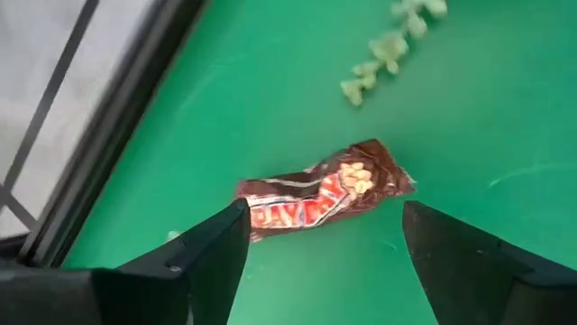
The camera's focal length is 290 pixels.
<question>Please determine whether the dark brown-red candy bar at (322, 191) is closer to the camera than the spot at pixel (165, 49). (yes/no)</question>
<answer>Yes.</answer>
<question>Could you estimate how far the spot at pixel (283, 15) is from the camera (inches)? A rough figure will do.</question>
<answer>7 in.</answer>
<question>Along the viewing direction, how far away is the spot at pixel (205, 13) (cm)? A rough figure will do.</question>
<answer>18 cm.</answer>
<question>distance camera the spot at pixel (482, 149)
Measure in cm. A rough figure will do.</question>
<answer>14 cm.</answer>
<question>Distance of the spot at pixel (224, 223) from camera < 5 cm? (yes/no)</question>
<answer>No.</answer>
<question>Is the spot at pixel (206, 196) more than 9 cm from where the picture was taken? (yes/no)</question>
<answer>Yes.</answer>
